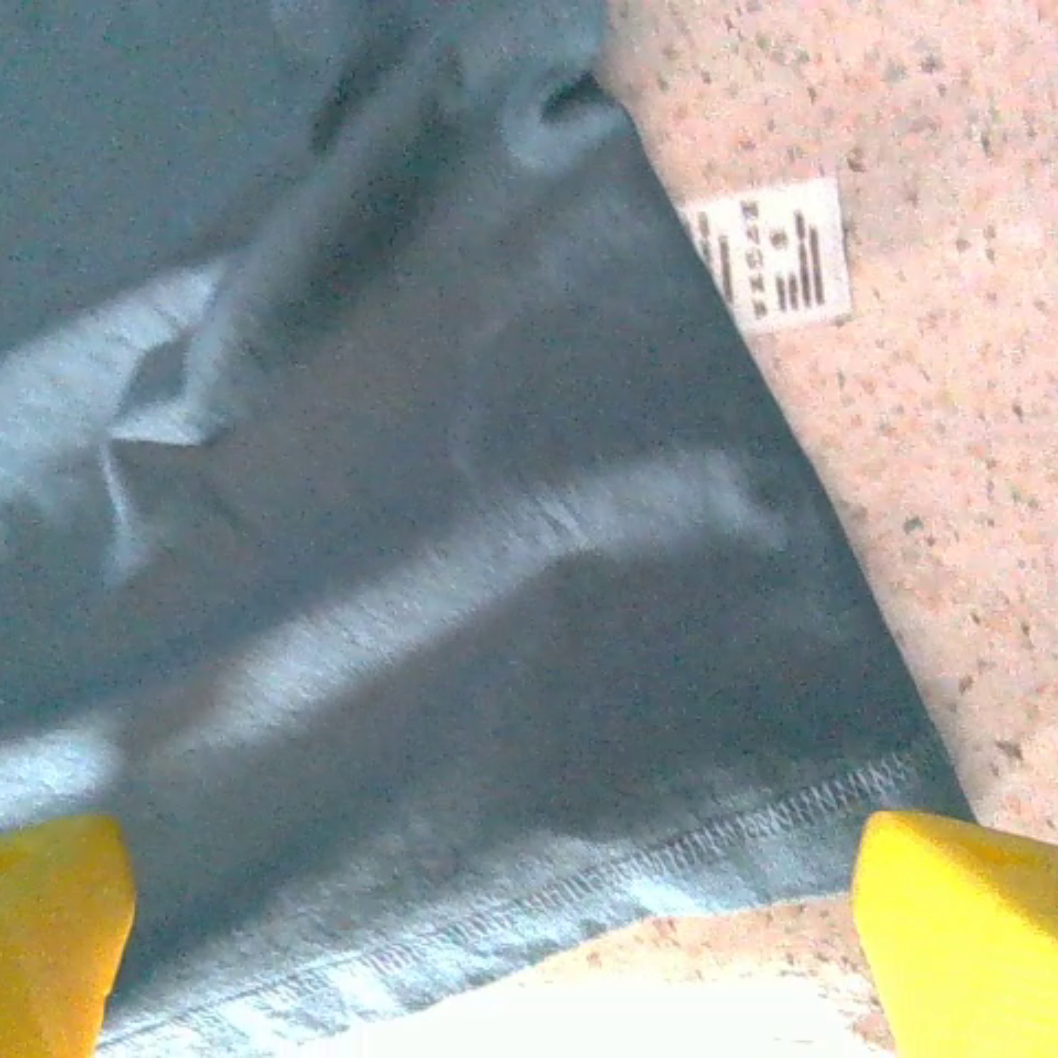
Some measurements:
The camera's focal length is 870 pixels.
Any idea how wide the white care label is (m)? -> 0.025
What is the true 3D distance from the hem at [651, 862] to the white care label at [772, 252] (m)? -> 0.124
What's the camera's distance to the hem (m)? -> 0.170
